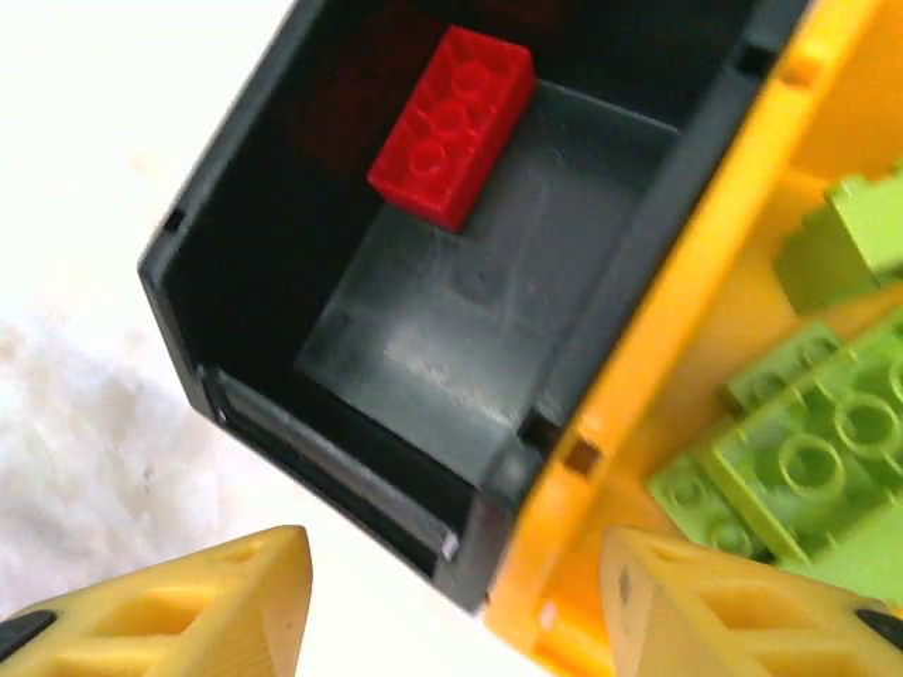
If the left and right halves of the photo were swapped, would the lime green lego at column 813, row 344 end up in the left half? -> yes
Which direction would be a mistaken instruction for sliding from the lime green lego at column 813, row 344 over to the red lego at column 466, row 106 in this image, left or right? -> right
